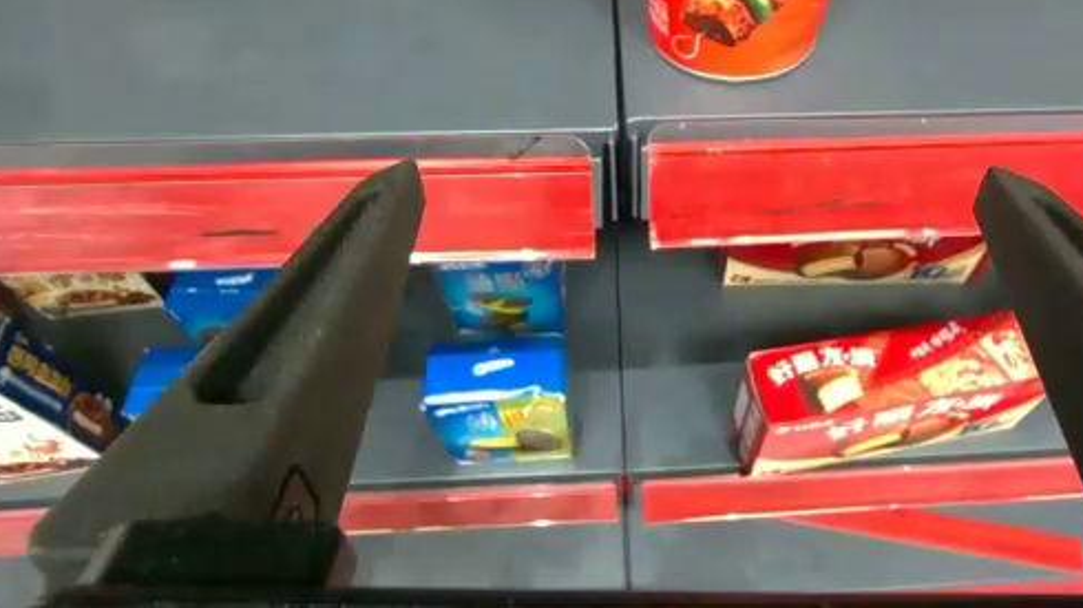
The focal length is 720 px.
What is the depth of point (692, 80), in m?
0.275
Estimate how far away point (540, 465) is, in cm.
57.3
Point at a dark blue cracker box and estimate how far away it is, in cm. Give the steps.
Pixel: (496, 385)
Opposite edges: (423, 407), (564, 396)
Size in the image = √((564 - 423)² + (407 - 396)²) = 141 px
Physical size ≈ 9.5 cm
Depth = focal length × physical size / size in the image = 720 × 9.5 / 141 = 48.5 cm
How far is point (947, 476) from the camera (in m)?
0.593
